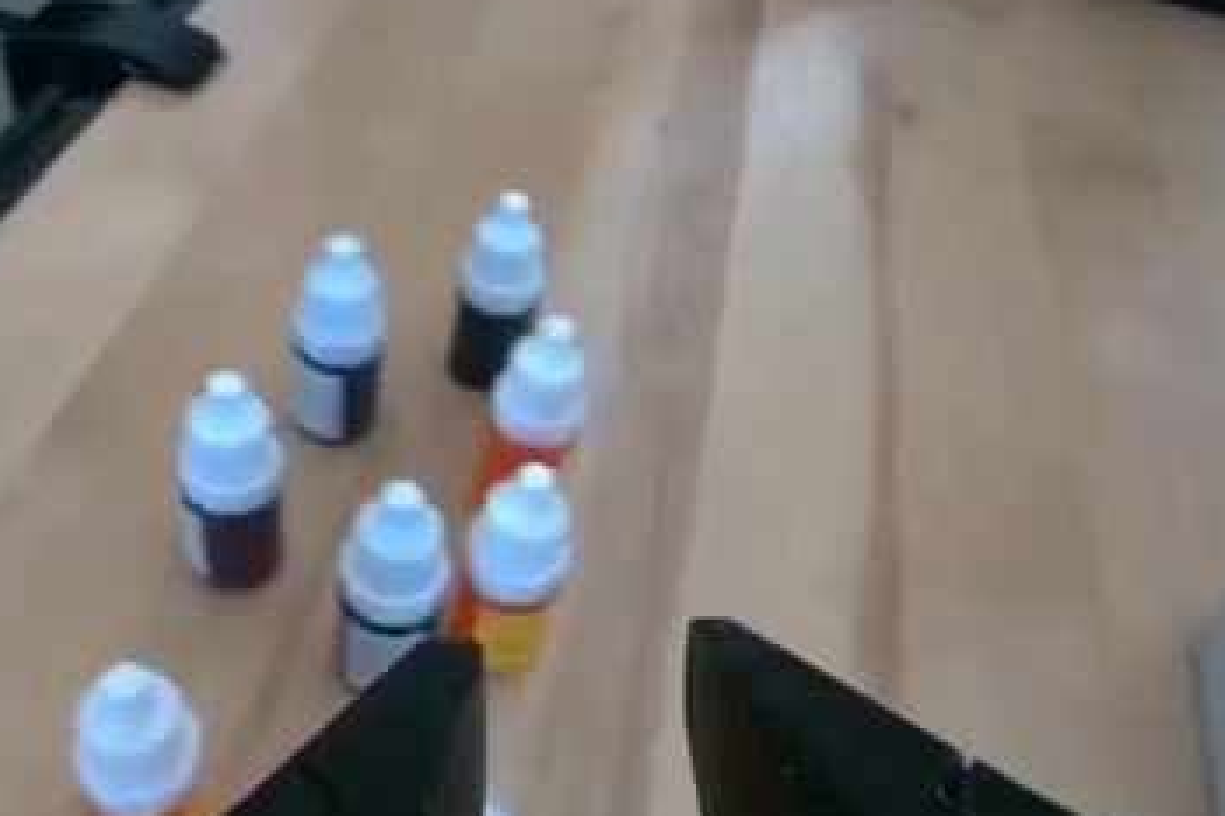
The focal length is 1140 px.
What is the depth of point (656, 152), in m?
0.348
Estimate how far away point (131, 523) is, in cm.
23.1
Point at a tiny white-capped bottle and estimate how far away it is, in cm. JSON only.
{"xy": [523, 527], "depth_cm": 19.1}
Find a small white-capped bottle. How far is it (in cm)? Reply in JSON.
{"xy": [229, 450], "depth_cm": 19.8}
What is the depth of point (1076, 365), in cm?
30.4
